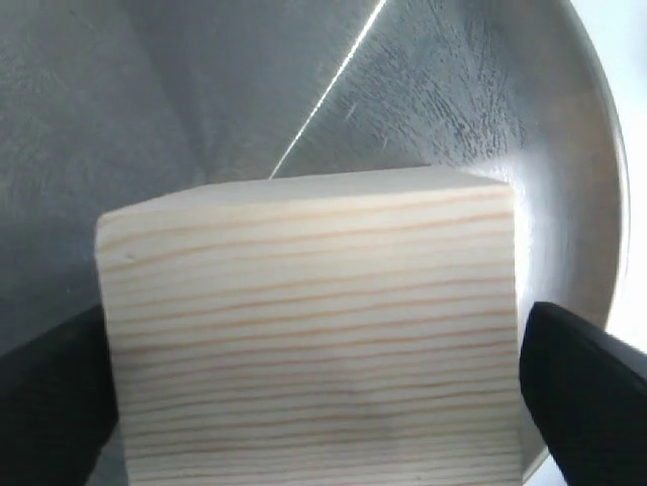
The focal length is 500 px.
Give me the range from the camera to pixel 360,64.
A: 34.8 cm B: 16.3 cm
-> B
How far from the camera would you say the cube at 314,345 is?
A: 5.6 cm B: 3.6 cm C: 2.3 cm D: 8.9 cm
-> D
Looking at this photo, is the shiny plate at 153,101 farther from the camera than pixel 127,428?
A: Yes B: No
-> A
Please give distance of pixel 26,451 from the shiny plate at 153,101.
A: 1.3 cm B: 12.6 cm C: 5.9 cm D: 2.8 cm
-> B
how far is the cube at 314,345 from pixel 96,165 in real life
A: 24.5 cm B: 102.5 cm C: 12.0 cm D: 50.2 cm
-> C
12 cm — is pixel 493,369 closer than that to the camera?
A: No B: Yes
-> B
